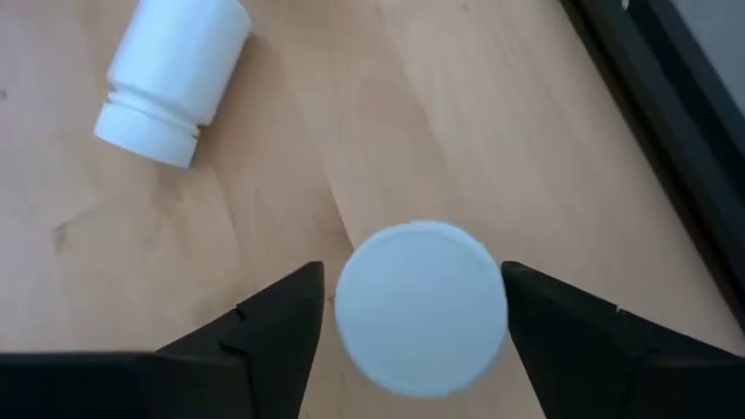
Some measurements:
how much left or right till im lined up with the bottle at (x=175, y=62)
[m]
About 0.086 m to the left, I think.
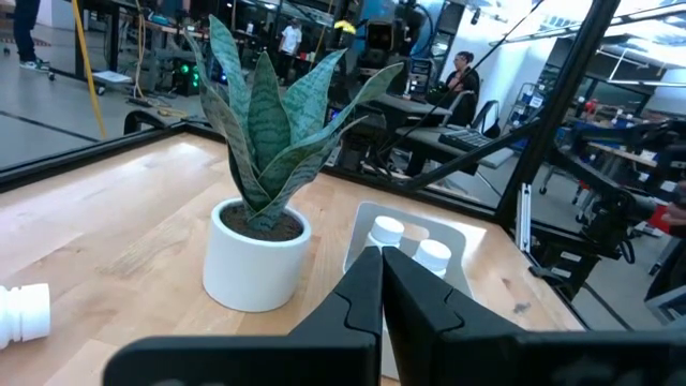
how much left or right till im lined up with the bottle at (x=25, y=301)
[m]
About 0.221 m to the left, I think.
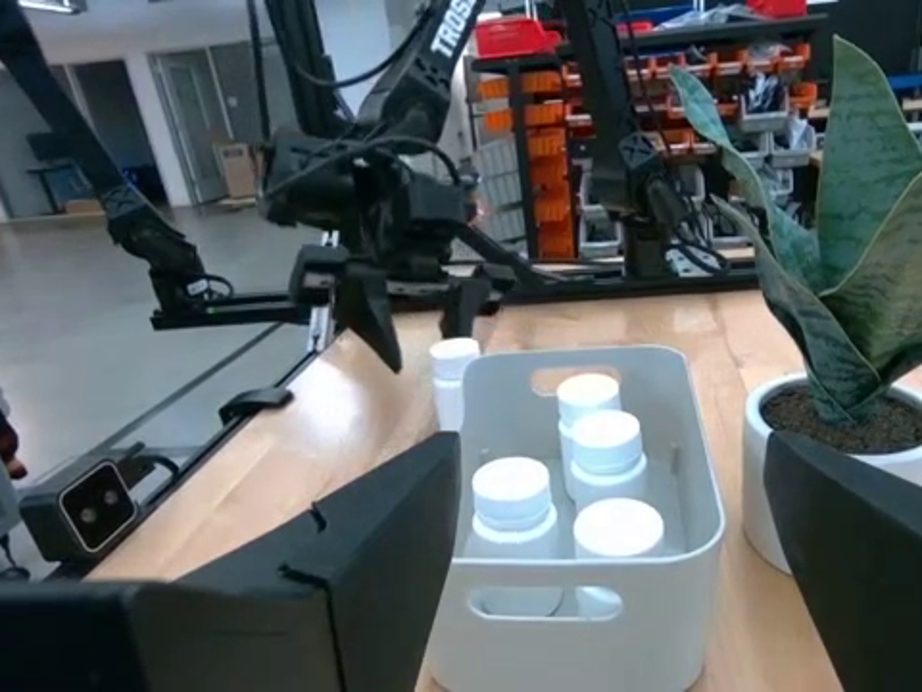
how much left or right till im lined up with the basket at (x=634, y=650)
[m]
About 0.022 m to the right, I think.
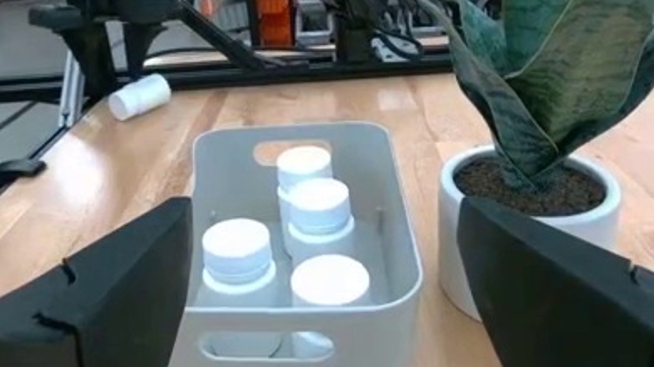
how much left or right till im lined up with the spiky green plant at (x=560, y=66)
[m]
About 0.114 m to the right, I think.
